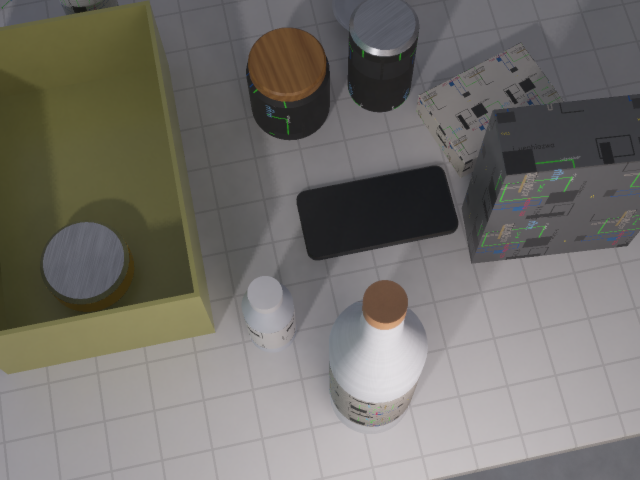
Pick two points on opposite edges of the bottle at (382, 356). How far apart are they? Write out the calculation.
Physical size: about 7.3 cm
Endpoints: (329, 356), (426, 356)
Size in the image = 426 - 329 = 97 px
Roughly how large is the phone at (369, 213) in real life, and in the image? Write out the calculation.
Physical size: about 15.2 cm
Endpoints: (302, 227), (451, 197)
Size in the image = sqrt((451 - 302)^2 + (227 - 197)^2) = 152 px
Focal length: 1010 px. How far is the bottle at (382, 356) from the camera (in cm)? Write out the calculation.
Distance = focal length * physical size / size in the image = 1010 * 7.3 / 97 = 76.0 cm
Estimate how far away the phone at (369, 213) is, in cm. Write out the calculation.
Distance = focal length * physical size / size in the image = 1010 * 15.2 / 152 = 101.0 cm
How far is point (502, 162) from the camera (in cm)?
80.1
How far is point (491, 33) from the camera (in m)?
1.084
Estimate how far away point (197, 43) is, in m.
1.084
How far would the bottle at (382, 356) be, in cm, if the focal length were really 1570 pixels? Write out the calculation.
Distance = focal length * physical size / size in the image = 1570 * 7.3 / 97 = 118.2 cm
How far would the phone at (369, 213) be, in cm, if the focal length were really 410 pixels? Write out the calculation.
Distance = focal length * physical size / size in the image = 410 * 15.2 / 152 = 41.0 cm
